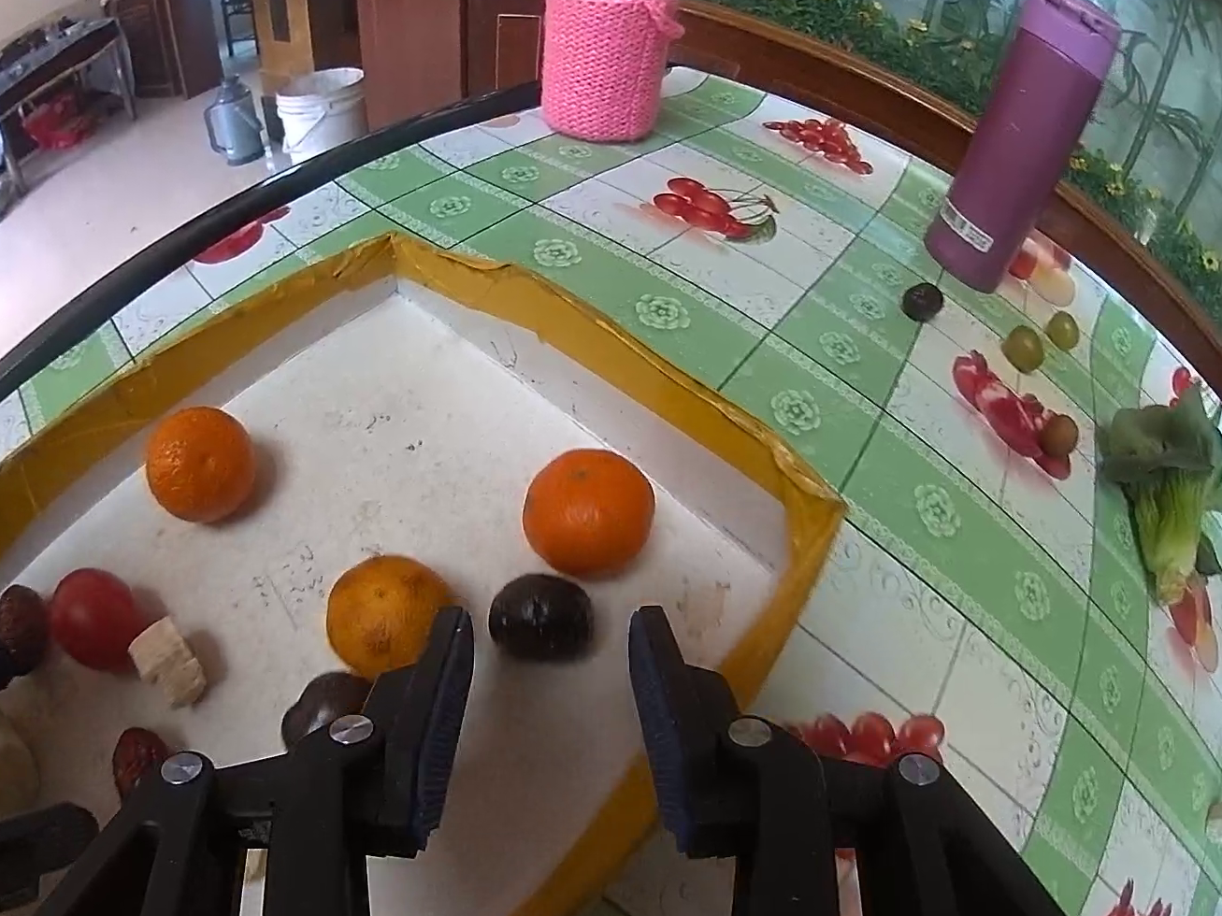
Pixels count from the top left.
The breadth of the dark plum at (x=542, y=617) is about 1in.
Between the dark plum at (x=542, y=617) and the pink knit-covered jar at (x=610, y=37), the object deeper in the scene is the pink knit-covered jar.
